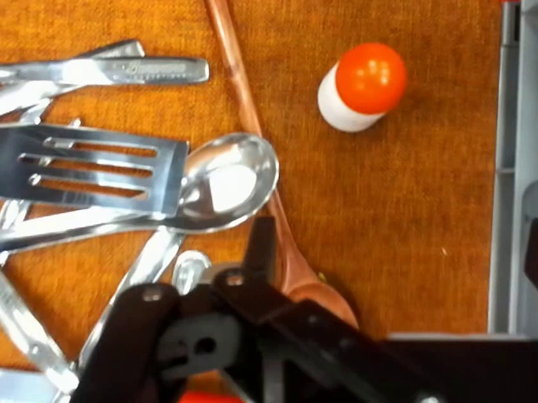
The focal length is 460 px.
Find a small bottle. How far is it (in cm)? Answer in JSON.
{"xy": [362, 86], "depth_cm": 18.2}
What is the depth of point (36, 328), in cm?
22.3
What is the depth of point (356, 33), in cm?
24.3
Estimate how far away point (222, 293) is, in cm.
11.0
